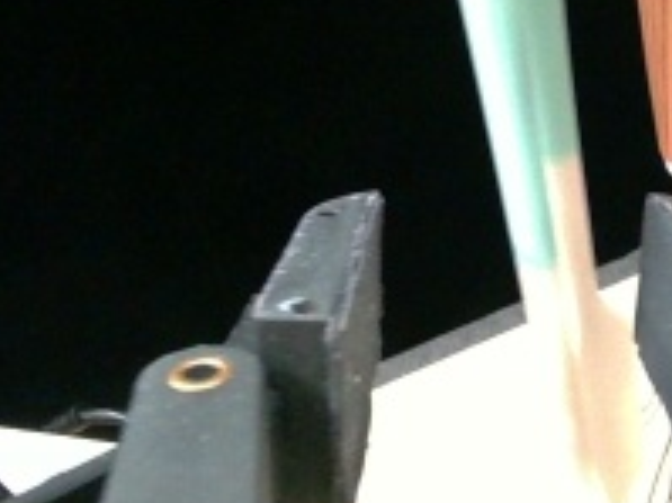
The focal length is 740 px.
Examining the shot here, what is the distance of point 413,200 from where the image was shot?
1.157m

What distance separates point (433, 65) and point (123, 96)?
43.1 centimetres

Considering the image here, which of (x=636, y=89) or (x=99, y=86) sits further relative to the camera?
(x=636, y=89)

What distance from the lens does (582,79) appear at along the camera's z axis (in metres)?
1.133

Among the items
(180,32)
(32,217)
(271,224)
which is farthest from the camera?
(271,224)

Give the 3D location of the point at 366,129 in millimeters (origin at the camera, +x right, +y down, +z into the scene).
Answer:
(47, -181, 1087)

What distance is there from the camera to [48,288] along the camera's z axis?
110.1 centimetres

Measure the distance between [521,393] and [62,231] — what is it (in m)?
0.762

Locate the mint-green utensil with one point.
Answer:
(511,45)

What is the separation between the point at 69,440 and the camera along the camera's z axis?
30.3 cm

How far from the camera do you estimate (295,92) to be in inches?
40.95

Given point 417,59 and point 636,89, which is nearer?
point 417,59

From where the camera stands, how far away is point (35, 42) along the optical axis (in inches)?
37.03

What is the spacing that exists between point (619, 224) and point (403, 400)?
890 millimetres

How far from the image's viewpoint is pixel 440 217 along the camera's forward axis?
1.181m

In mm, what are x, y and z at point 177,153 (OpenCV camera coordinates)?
(-215, -137, 1047)

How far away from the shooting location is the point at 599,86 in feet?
3.755

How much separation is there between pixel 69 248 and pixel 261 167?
28.5 cm
